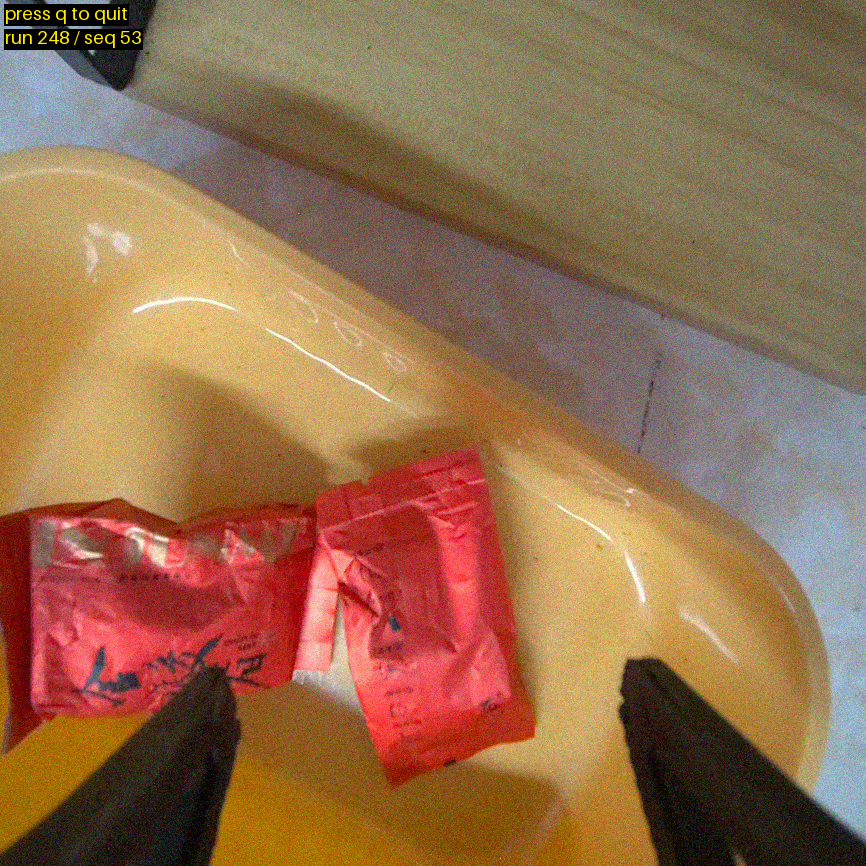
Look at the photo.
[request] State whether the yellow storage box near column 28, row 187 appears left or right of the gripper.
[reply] Left.
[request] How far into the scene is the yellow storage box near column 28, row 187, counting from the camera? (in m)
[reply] 0.110 metres.
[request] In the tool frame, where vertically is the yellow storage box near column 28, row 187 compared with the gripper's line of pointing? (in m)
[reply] Up: 0.084 metres.
